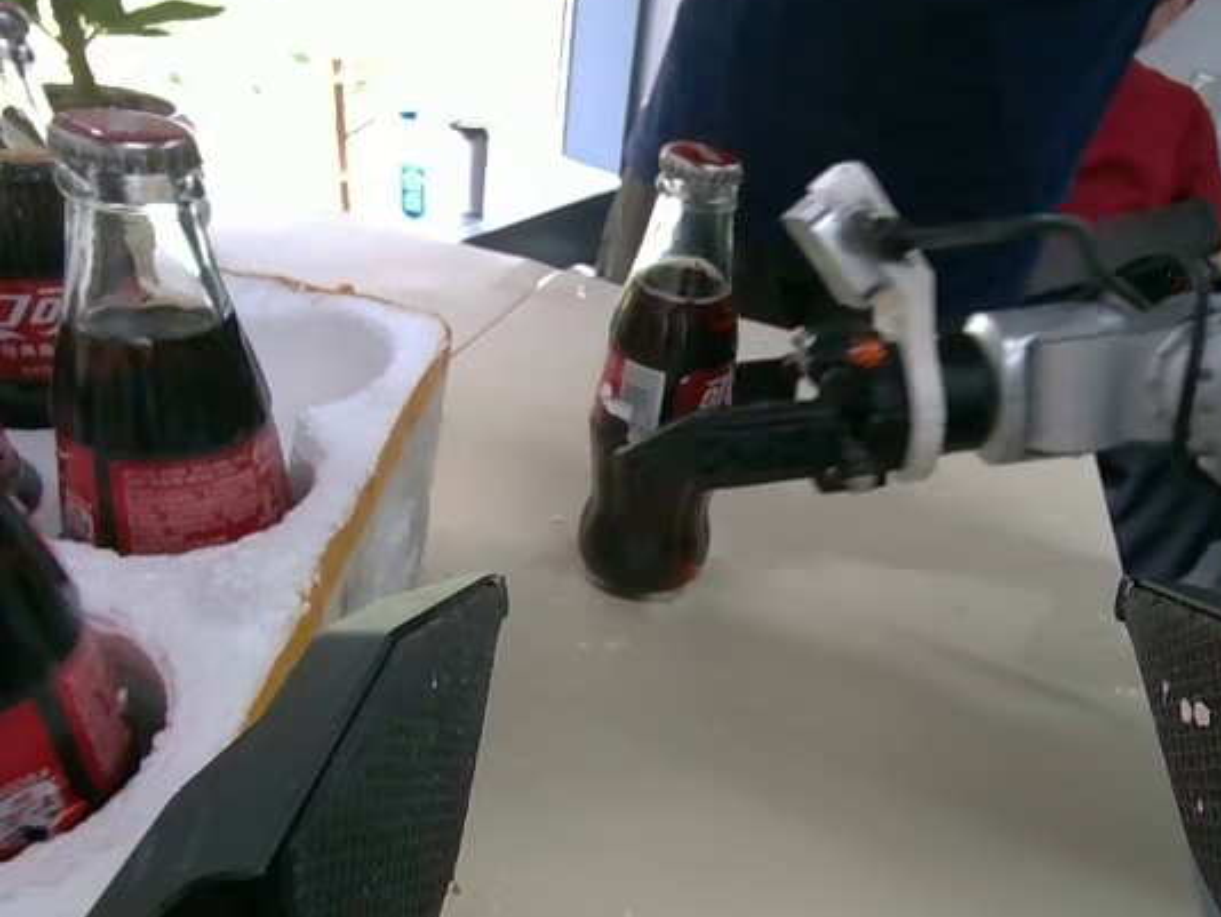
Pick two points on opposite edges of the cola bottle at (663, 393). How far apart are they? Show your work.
Physical span ≈ 17.8 cm
Opposite edges: (631, 598), (703, 144)
Span in the image = sqrt((703 - 631)^2 + (598 - 144)^2) = 460 px
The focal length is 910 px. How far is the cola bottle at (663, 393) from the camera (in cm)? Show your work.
Depth = focal length * physical span / span in the image = 910 * 17.8 / 460 = 35.2 cm
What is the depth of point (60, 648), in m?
0.159
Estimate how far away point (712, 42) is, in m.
0.792
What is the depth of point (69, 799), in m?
0.163
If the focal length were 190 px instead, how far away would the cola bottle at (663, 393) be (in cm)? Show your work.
Depth = focal length * physical span / span in the image = 190 * 17.8 / 460 = 7.4 cm
